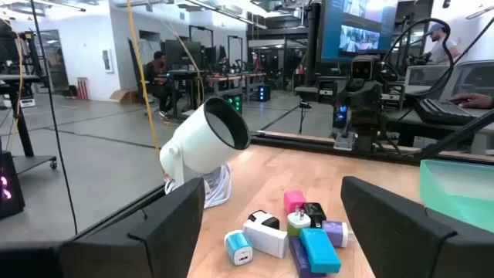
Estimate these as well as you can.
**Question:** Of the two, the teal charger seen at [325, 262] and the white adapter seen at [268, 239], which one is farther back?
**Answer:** the white adapter

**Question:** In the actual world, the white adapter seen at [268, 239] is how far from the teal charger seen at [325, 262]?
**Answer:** 8.0 cm

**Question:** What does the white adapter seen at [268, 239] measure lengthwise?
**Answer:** 6.4 cm

